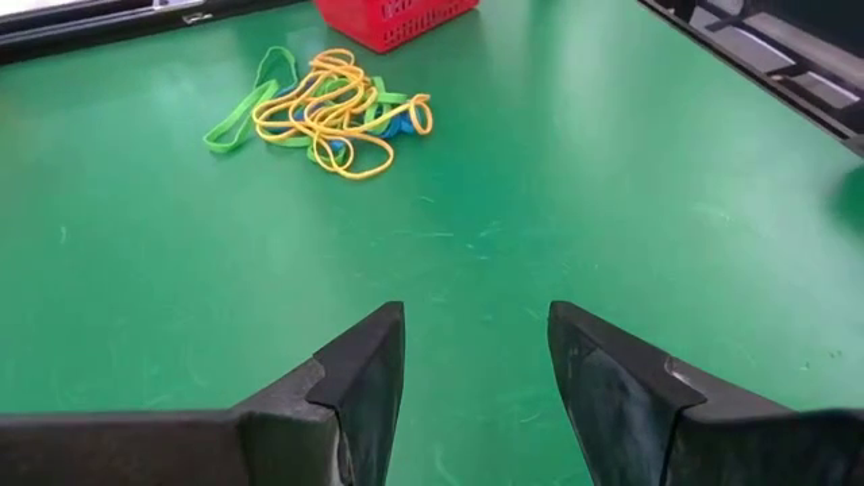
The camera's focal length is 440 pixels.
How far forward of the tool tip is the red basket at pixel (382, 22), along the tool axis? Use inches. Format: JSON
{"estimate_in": 11.9}
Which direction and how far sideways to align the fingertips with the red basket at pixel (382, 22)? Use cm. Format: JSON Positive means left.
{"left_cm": 5.5}
